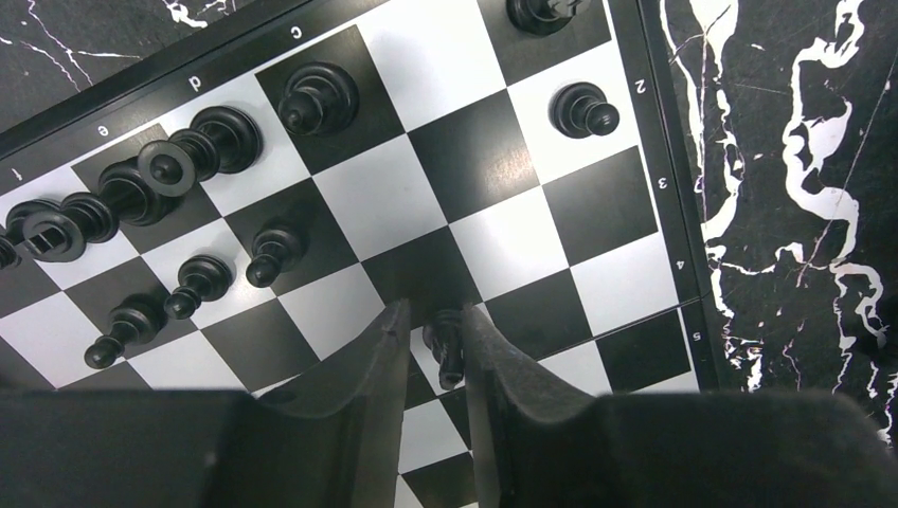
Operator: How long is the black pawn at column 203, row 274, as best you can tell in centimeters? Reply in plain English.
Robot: Tip to tip, the black pawn at column 203, row 274 measures about 2.2cm.
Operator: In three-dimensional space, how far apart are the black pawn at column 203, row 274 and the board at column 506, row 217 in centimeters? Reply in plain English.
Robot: The estimated distance from the board at column 506, row 217 to the black pawn at column 203, row 274 is 9.8cm.
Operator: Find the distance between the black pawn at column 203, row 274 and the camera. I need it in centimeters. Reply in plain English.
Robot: Relative to the camera, the black pawn at column 203, row 274 sits at a depth of 14.4cm.
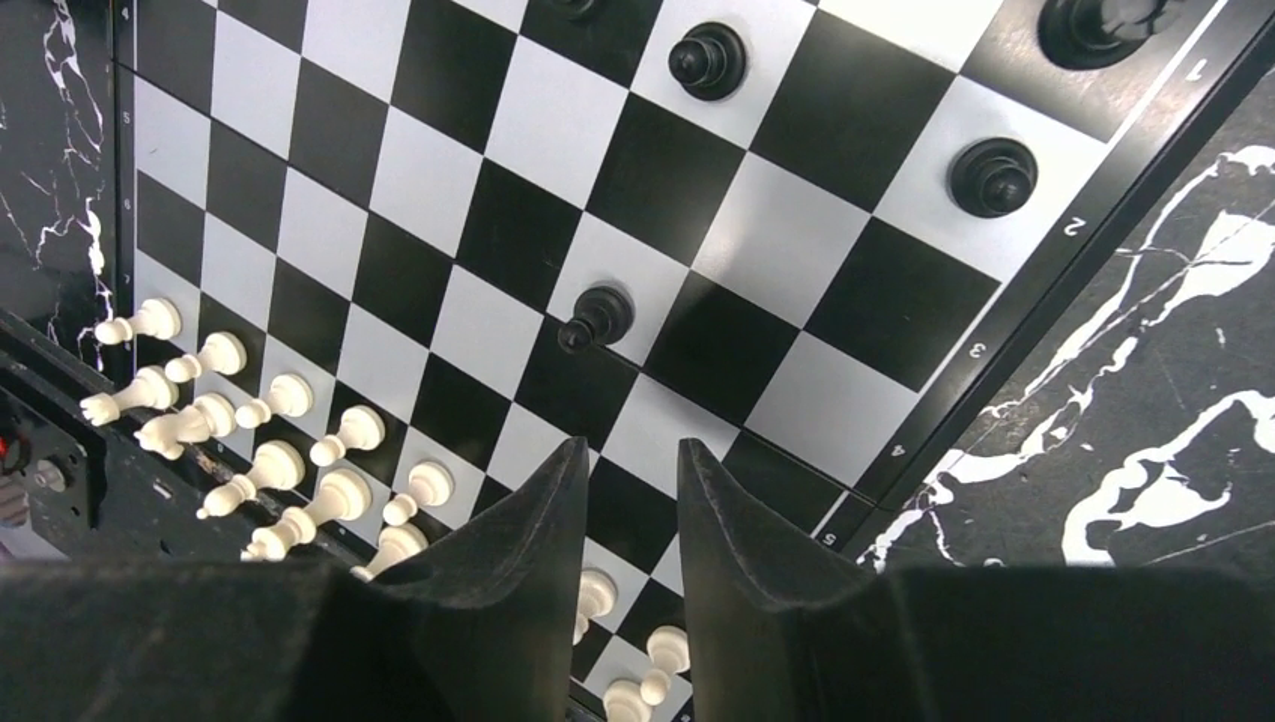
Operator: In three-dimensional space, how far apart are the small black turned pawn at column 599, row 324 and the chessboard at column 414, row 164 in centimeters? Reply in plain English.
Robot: The estimated distance from the chessboard at column 414, row 164 to the small black turned pawn at column 599, row 324 is 7.1cm.
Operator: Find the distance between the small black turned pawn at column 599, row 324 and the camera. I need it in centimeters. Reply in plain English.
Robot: Relative to the camera, the small black turned pawn at column 599, row 324 sits at a depth of 16.7cm.
